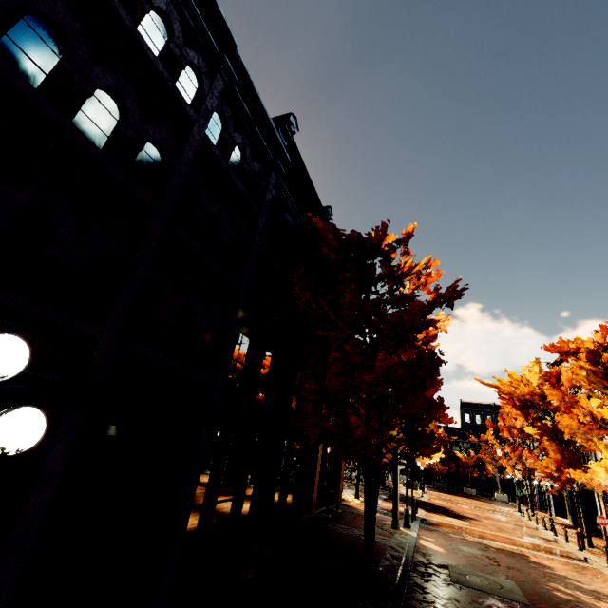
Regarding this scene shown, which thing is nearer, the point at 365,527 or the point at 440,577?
the point at 365,527

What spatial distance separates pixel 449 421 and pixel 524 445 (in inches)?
1498

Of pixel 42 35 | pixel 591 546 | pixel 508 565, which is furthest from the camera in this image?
pixel 591 546

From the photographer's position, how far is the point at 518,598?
29.6 ft

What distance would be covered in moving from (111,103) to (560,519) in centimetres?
4473

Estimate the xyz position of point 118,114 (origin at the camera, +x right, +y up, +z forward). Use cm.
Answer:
(-322, 328, 527)

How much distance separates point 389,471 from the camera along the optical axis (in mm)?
42156

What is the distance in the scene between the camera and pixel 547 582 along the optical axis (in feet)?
35.9

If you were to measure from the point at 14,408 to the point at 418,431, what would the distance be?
909 centimetres

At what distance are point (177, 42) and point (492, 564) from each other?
64.0ft

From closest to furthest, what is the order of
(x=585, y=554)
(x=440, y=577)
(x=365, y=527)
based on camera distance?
(x=365, y=527) < (x=440, y=577) < (x=585, y=554)

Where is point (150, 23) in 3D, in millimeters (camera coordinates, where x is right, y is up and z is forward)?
(-2987, 5465, 5918)

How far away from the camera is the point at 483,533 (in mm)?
17594

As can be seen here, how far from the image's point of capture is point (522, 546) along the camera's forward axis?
52.1 ft

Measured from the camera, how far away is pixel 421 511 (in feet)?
70.8

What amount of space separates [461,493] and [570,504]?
15794 millimetres

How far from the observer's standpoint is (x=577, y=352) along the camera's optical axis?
15195 mm

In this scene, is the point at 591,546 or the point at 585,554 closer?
the point at 585,554

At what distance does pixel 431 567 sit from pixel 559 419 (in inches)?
372

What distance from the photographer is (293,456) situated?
12914 mm

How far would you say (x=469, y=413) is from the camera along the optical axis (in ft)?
171

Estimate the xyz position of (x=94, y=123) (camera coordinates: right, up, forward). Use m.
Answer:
(-3.35, 2.90, 4.87)

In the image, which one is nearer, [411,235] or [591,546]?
[411,235]
